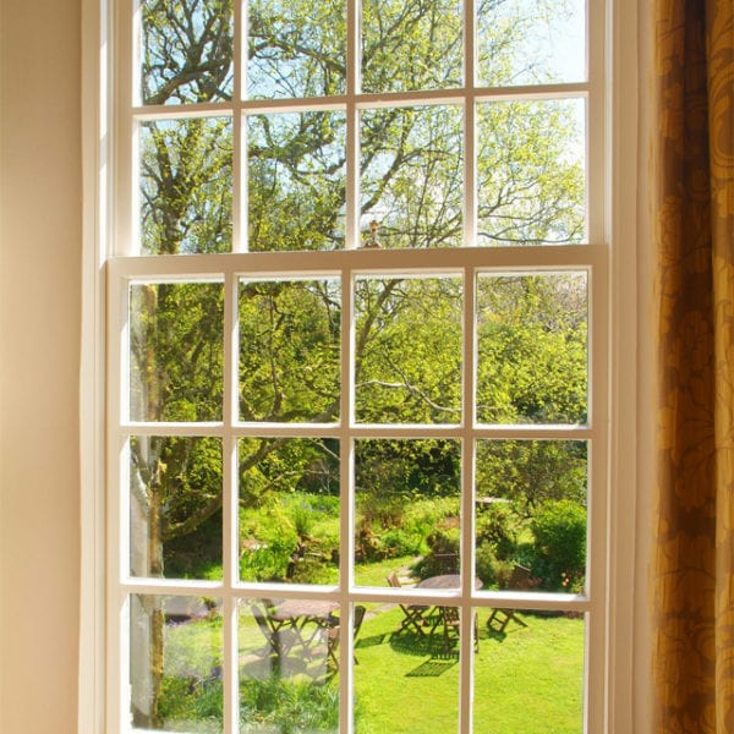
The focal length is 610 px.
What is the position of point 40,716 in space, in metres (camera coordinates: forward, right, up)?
(1.28, -0.68, -0.73)

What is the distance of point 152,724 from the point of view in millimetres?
1334

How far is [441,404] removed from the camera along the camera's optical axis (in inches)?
49.3

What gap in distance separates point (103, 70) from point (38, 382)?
0.67 metres

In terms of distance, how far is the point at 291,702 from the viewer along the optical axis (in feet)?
4.25

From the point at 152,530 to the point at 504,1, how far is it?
1.34m

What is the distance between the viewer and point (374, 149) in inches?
50.8

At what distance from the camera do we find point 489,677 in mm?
1245

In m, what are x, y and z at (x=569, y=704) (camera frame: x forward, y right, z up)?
(1.23, 0.41, -0.68)

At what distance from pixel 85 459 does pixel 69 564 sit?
8.9 inches

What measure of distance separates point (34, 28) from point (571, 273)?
124 cm

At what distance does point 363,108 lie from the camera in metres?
1.28

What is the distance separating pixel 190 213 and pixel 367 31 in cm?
54

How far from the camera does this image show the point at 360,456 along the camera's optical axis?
1.27 m

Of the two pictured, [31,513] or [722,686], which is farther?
[31,513]

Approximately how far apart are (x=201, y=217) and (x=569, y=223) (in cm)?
78

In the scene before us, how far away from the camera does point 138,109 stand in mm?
1324

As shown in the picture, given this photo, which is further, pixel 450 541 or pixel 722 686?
pixel 450 541

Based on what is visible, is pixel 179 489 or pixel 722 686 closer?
pixel 722 686

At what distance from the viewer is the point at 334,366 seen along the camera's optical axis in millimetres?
1281

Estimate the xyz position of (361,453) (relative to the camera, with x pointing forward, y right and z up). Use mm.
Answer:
(1270, -11, -179)
